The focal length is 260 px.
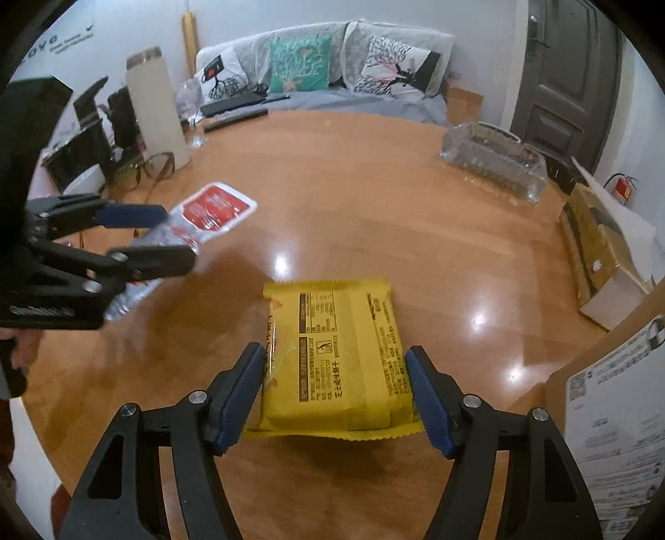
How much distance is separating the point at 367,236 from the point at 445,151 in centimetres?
20.8

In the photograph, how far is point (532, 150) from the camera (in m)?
0.28

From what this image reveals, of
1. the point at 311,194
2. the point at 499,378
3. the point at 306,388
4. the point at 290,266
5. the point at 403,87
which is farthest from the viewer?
the point at 403,87

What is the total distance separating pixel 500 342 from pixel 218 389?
0.17m

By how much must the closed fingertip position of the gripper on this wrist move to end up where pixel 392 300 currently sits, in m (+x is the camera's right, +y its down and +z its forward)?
(0.039, -0.025, 0.037)

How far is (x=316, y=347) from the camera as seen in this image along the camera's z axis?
0.353 ft

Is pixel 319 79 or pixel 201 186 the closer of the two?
pixel 201 186

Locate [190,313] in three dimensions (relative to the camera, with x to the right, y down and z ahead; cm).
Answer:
(-10.0, 2.2, 16.1)

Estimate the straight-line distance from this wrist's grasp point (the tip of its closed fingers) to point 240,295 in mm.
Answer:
81

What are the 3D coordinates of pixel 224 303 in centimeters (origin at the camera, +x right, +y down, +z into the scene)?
(-7.4, 1.4, 16.6)

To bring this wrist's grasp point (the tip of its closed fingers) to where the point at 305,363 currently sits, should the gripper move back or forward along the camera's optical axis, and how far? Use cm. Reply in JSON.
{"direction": "back", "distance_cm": 2.8}

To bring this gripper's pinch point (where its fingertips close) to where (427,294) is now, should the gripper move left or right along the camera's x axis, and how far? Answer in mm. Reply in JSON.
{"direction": "right", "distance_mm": 65}

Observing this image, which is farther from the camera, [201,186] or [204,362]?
[201,186]

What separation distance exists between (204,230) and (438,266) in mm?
170

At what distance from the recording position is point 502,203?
24.6cm

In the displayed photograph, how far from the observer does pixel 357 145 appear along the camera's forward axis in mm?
330

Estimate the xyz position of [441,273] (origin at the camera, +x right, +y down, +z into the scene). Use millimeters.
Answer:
(83, -7, 180)

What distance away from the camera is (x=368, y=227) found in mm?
212

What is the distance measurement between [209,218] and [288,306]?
86 millimetres

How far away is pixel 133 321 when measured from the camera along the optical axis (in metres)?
0.15

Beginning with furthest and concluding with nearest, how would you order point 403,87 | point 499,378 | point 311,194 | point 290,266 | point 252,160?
point 403,87 → point 252,160 → point 311,194 → point 290,266 → point 499,378

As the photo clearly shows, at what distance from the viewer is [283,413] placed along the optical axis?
8.6 cm

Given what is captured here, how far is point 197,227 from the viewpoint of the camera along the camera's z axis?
15.1 cm

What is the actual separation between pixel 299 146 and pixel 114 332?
0.33 m

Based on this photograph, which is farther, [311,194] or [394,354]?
[311,194]

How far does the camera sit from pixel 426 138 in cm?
36.3

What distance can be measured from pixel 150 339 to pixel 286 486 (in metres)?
0.13
